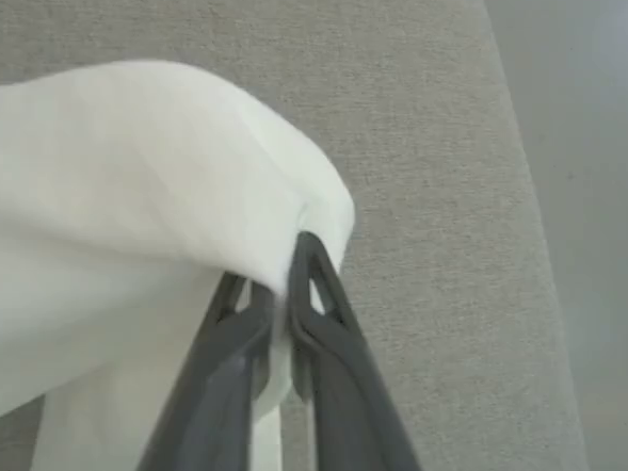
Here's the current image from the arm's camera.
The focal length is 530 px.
### Report the depth value at pixel 600,23.
83.5 centimetres.

### What's the depth of pixel 5,410 in this frame?
15.8 centimetres.

### Is pixel 519,191 more remote from the camera than pixel 295,46?
Yes.

### What's the depth of pixel 416,378 in this frame?
23.2 centimetres.

### distance camera pixel 528,385
26.1 centimetres.

### Quick one: depth of pixel 439,344?
23.9 centimetres.

### Taking depth into account, what's the distance between pixel 295,46 and pixel 5,410?
17.9 centimetres.

